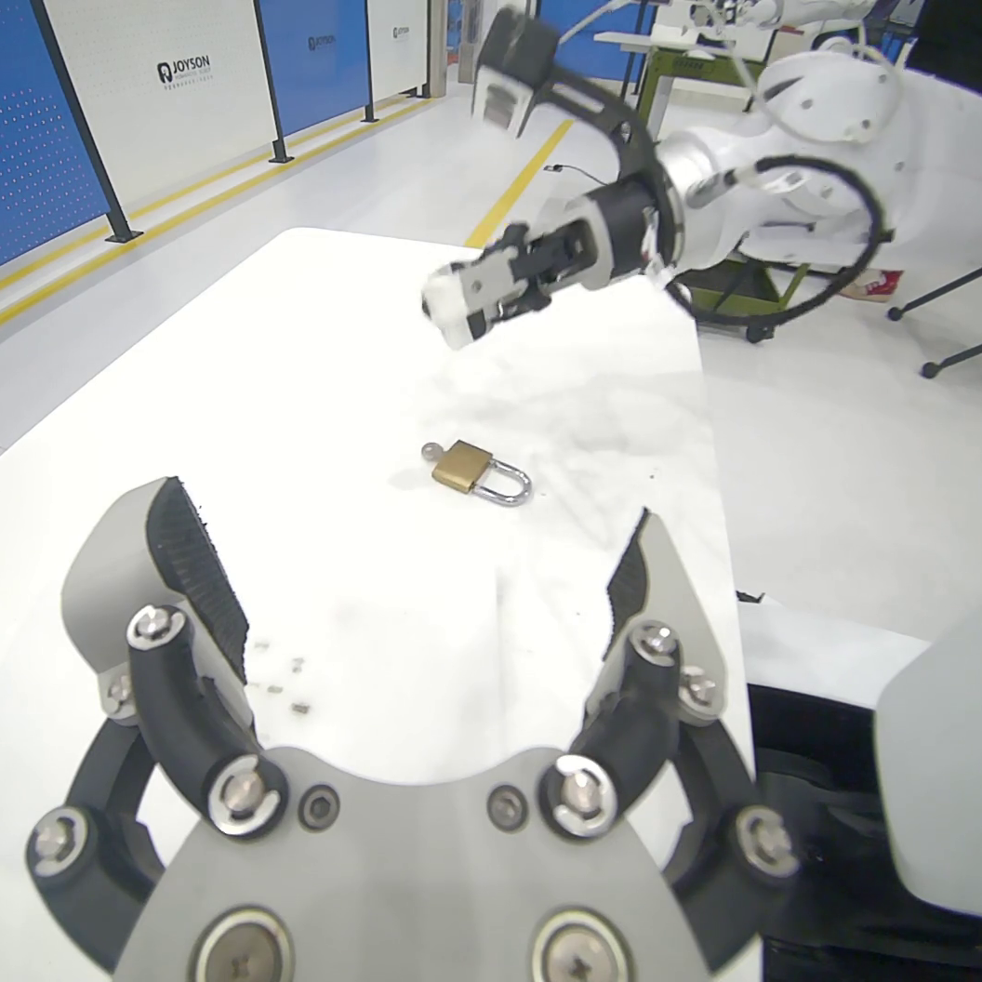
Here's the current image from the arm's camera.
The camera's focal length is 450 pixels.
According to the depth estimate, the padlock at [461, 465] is 355 mm from the camera.
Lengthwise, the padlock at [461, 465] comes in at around 97 mm.
